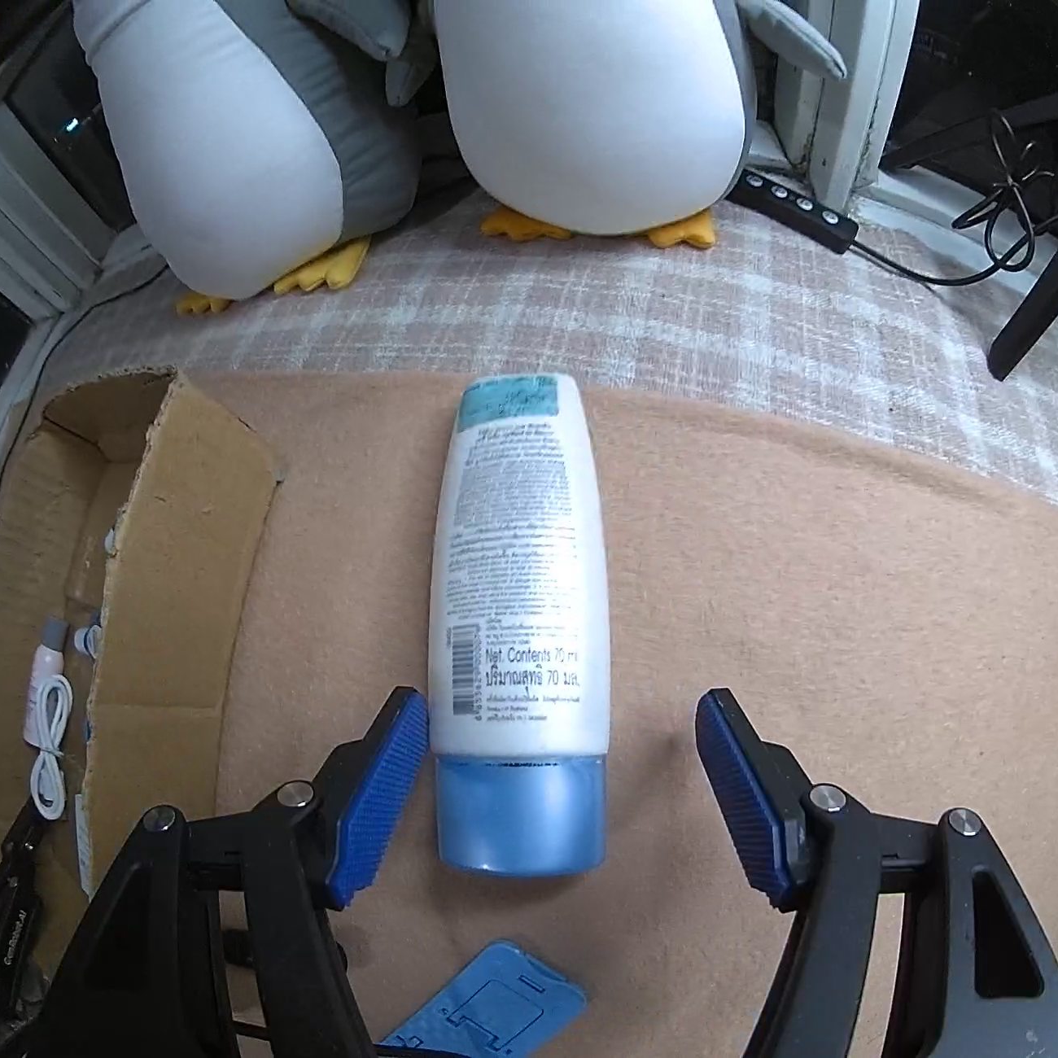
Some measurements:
Hey, how would you shift the cardboard box at 157,442 so it ends up where the white lotion bottle at 518,655 is? Use the camera's left/right, up/down and forward/back. Give it in cm. Count right and up and forward as positive. Answer in JSON.
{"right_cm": 10.6, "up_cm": -5.6, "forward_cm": 0.7}
Is the 3 cm finger gap too small to fit the white lotion bottle at 518,655? Answer in JSON.
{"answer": true}
